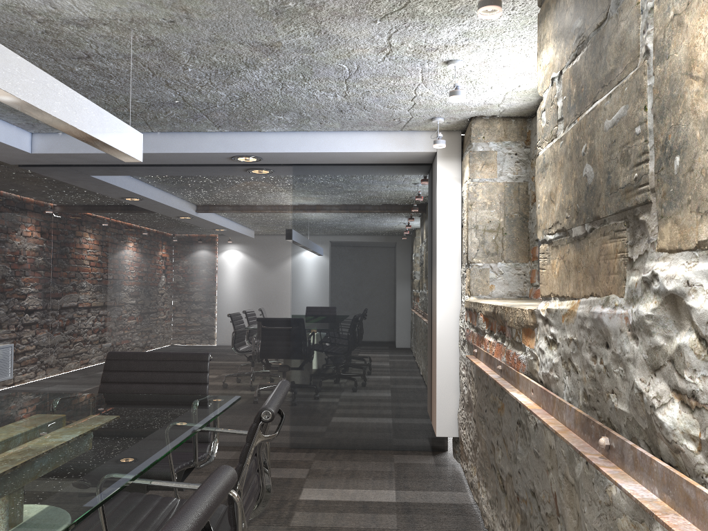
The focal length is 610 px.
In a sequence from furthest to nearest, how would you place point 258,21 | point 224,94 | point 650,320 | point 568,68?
point 224,94 > point 258,21 > point 568,68 > point 650,320

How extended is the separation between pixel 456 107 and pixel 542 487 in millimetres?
2228

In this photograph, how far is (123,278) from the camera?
4441mm

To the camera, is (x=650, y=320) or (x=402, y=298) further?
(x=402, y=298)

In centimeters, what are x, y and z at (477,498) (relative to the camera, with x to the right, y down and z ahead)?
(63, 120, 315)

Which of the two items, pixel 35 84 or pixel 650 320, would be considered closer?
pixel 650 320

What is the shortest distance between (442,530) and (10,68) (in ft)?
8.30

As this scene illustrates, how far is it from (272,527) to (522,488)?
130cm

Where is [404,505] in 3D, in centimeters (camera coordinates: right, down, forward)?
(26, 125, 319)

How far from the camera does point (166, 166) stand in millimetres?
4457

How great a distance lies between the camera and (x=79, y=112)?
6.37 feet

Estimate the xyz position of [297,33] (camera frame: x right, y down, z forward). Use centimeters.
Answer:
(-23, -93, 246)

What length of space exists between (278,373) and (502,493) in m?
2.19

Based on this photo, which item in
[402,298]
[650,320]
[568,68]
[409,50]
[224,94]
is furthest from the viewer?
[402,298]

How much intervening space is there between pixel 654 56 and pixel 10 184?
459cm

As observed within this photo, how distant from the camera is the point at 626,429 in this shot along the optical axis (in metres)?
1.20

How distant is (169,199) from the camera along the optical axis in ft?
14.6

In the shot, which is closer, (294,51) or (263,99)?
(294,51)

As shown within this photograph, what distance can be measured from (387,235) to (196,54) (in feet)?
6.62

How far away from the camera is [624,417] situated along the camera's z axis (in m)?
1.21

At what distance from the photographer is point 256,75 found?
294cm

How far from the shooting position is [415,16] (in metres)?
2.29

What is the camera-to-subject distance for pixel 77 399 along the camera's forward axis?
7.47ft
